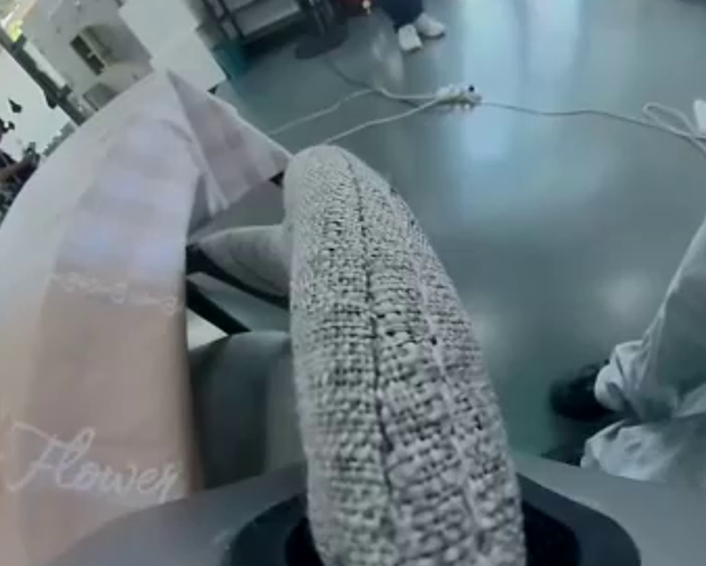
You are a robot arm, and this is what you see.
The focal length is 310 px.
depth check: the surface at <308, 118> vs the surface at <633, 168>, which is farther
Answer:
surface at <308, 118>
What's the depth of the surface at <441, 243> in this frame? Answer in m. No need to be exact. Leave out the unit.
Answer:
0.97
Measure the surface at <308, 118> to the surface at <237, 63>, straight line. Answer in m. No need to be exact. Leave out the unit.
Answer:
1.41
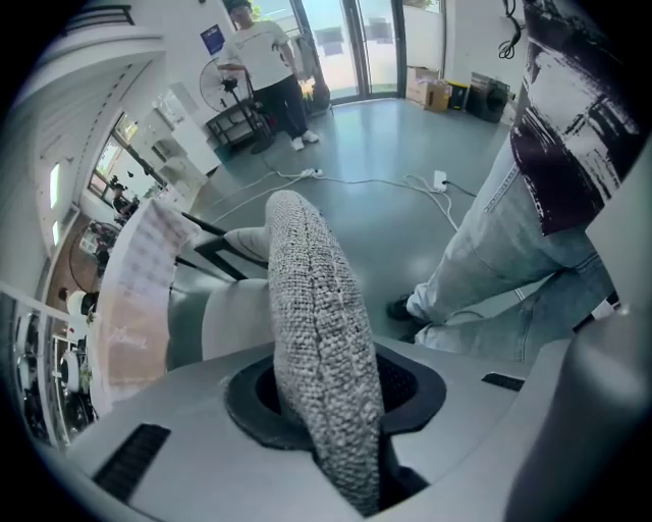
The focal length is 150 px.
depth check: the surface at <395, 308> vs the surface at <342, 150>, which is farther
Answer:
surface at <342, 150>
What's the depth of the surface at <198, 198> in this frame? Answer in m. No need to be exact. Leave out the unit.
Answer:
1.87
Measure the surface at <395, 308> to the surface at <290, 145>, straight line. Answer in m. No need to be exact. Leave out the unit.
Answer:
2.23
